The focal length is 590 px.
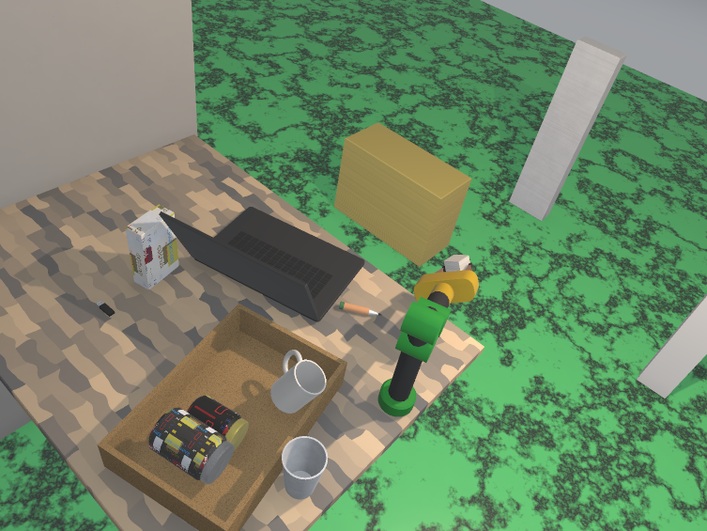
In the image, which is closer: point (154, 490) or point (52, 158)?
point (154, 490)

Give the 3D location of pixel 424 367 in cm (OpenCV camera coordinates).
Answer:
(15.3, 22.0, 125.9)

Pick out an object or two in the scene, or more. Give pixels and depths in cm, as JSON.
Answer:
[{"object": "laptop", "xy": [277, 251], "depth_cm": 142.9}, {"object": "jar", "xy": [220, 419], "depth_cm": 102.6}, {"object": "cup", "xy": [303, 464], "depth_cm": 103.9}]

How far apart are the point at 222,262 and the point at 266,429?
0.377 metres

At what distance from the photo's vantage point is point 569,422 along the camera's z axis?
2214 millimetres

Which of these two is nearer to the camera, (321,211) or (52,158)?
(52,158)

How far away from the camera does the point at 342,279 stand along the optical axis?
4.571 ft

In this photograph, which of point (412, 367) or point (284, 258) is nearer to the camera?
point (412, 367)

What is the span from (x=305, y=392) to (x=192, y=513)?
0.884ft

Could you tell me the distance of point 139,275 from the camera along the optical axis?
4.210 feet

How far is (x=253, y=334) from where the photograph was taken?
1235 mm

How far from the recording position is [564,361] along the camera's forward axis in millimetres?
2426

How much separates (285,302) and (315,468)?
39.0 cm

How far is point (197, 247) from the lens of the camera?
49.86 inches

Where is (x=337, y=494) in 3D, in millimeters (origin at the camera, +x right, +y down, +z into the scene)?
(-28, 405, 1035)

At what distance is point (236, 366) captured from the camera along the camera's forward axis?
46.82 inches

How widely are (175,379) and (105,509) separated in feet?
0.783

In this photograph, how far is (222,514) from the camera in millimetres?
978
